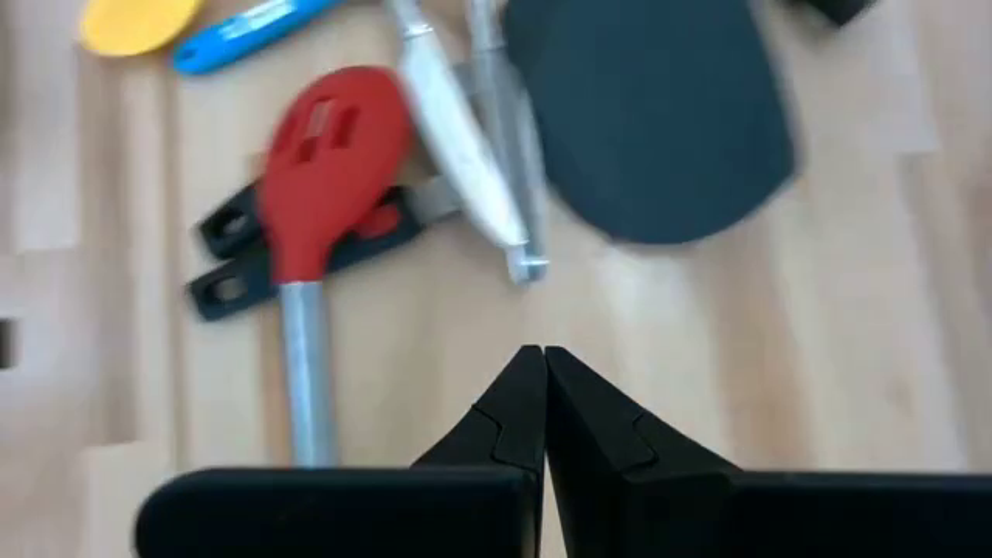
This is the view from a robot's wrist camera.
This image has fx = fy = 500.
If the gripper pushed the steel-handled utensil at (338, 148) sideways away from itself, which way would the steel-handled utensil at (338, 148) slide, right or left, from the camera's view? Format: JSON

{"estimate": "left"}

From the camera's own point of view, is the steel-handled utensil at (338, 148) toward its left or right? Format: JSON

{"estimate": "left"}

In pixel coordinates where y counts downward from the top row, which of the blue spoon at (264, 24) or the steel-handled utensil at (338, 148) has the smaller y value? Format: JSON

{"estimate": "the blue spoon"}

